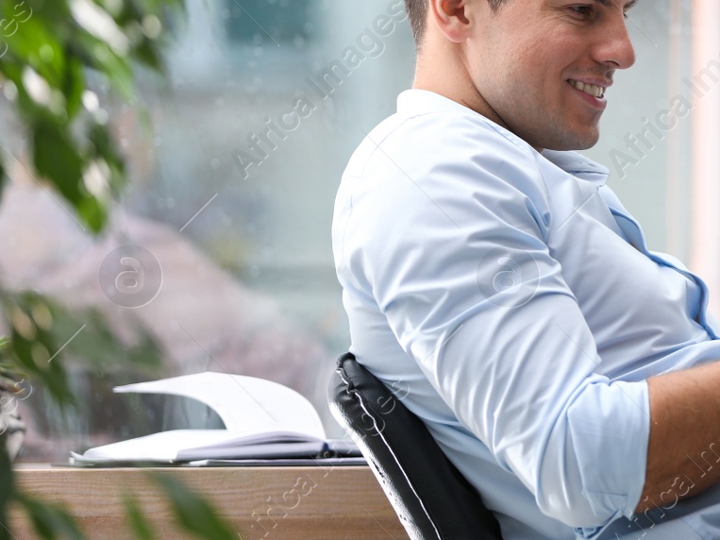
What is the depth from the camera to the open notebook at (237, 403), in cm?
341.0
